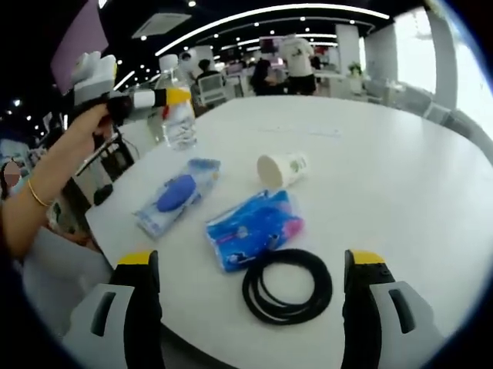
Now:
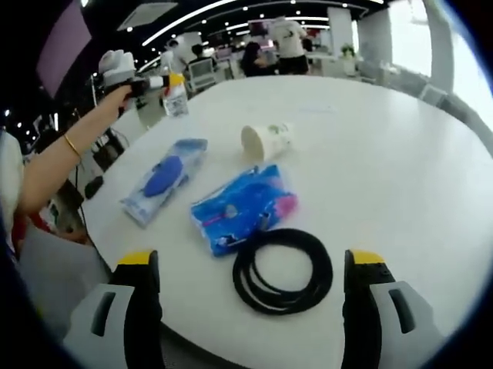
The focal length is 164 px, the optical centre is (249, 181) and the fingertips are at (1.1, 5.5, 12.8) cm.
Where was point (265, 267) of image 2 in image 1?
[271, 282]
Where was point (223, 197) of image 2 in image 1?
[236, 219]
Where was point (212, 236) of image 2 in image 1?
[224, 253]
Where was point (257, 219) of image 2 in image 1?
[267, 239]
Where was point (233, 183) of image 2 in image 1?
[245, 205]
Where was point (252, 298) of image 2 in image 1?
[258, 310]
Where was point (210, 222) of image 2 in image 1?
[223, 241]
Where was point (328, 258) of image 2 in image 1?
[328, 275]
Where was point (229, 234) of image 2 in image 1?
[240, 252]
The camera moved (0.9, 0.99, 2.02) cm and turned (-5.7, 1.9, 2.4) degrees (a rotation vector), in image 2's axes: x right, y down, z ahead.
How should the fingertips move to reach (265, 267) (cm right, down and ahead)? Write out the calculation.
In image 1: (271, 282)
Lens distortion: too large to triangulate
Estimated depth ≈ 16.5 cm
Right of the camera ≈ 1.8 cm
Down from the camera ≈ 9.6 cm
From the fingertips = (right, down, depth) − fingertips = (1.8, 9.6, 16.5) − (1.1, 5.5, 12.8) = (0.7, 4.1, 3.7) cm
Would closing now pinch that exact spot? no
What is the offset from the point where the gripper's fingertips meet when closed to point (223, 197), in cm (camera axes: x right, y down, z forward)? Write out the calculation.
In image 1: (236, 219)
Lens distortion: small
Corrected for the turn = (236, 219) rotated by (5.7, -1.9, -2.4) degrees = (232, 203)
Shift in x = 232 − 223 = 9 px, too small to triangulate
Estimated depth ≈ 20.1 cm
Right of the camera = (x − centre x) × depth ÷ focal length = (223 − 249) × 20.1 ÷ 164 = -3.2 cm
Down from the camera = (y − centre y) × depth ÷ focal length = (197 − 181) × 20.1 ÷ 164 = 2.0 cm
From the fingertips = (right, down, depth) − fingertips = (-3.2, 2.0, 20.1) − (1.1, 5.5, 12.8) = (-4.3, -3.5, 7.3) cm
Would closing now pinch that exact spot? no
